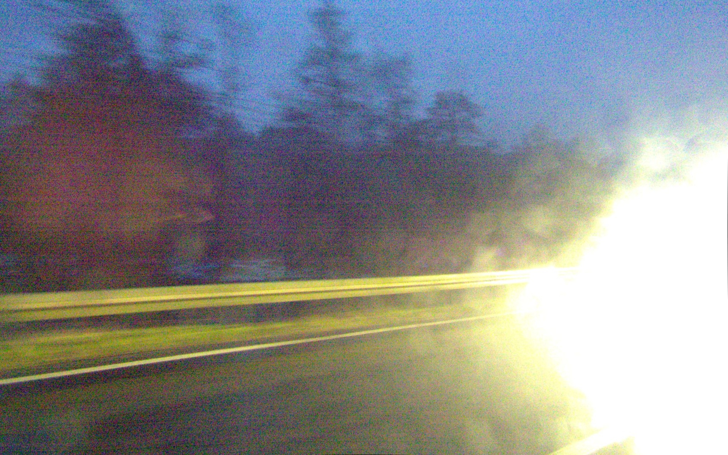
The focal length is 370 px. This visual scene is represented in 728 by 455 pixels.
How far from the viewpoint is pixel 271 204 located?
23554 mm

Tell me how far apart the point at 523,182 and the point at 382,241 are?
2254 centimetres

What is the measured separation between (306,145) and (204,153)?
30.7 ft

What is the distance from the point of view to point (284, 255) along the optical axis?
33510mm

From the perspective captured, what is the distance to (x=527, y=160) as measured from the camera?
42.9m

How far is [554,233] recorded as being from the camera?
5049 centimetres

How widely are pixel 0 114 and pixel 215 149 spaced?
66.6 feet

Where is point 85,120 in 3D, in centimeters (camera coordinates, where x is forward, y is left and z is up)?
(1927, 1452, 542)

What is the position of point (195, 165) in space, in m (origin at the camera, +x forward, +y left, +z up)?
(26.13, 12.00, 4.35)

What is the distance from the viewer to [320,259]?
33.1 metres

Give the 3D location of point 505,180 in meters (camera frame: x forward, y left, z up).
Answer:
(45.74, -17.00, 5.86)

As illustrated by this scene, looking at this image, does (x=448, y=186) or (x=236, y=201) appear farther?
(x=448, y=186)

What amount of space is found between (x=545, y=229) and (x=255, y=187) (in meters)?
52.4

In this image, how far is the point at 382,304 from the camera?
29210mm

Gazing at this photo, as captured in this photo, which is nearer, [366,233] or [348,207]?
[348,207]

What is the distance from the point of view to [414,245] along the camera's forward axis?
122 ft

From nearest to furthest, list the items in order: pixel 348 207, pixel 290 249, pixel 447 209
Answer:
pixel 348 207 → pixel 290 249 → pixel 447 209

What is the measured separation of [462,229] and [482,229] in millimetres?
2651

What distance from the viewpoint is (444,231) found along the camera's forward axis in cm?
4555

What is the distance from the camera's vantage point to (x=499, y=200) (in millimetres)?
40355

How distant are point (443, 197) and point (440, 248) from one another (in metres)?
9.68

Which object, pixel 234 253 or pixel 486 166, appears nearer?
pixel 234 253

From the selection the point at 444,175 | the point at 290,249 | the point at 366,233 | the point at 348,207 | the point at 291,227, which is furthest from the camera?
the point at 444,175
